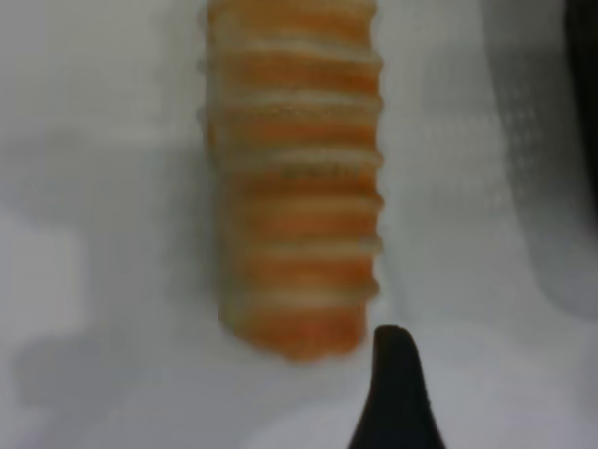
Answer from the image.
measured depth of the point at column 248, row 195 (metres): 0.211
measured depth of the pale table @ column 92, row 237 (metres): 0.227
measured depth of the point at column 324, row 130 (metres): 0.212
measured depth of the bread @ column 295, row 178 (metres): 0.207
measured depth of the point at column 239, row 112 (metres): 0.214
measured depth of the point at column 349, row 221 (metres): 0.214
